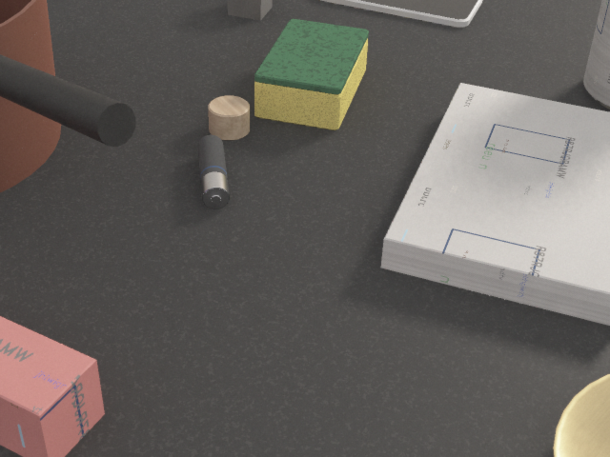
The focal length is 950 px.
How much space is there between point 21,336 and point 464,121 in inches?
14.09

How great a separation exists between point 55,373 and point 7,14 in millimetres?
367

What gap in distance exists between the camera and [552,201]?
0.613 meters

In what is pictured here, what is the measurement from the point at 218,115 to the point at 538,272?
264 mm

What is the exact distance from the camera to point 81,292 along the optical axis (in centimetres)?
56.7

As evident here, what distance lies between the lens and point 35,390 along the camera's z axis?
45.0cm

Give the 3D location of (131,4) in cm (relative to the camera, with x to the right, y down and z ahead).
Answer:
(-16.1, -20.8, 88.4)

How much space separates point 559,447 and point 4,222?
1.223ft

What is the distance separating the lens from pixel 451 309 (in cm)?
56.5

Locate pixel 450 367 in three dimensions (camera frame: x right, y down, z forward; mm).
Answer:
(81, 77, 528)

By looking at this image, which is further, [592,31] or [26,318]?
[592,31]

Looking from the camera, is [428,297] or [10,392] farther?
[428,297]

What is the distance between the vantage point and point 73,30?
32.97 inches

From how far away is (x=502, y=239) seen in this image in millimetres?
580

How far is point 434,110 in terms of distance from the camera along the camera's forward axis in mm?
747

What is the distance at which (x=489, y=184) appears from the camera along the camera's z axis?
2.056 ft

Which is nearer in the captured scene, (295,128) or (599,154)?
(599,154)
